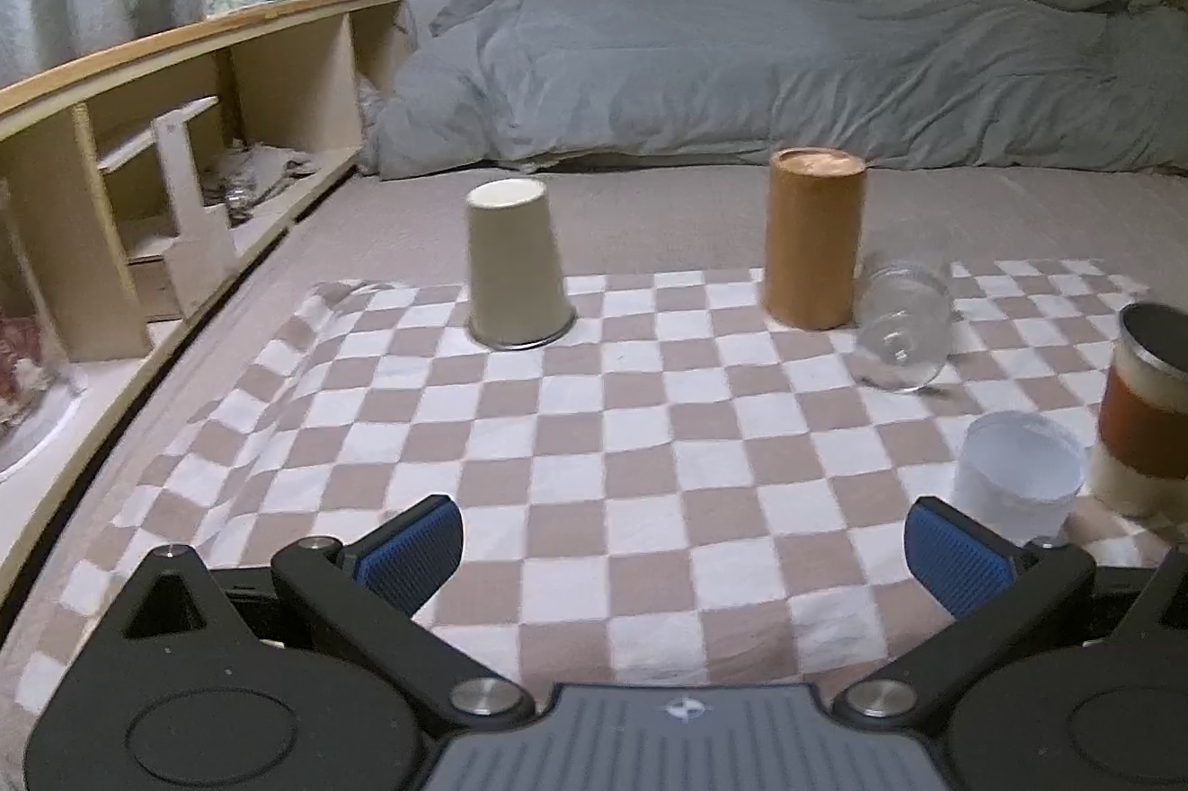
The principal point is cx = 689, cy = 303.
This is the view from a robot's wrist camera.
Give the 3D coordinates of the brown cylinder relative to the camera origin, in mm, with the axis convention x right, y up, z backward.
(92, 108, -439)
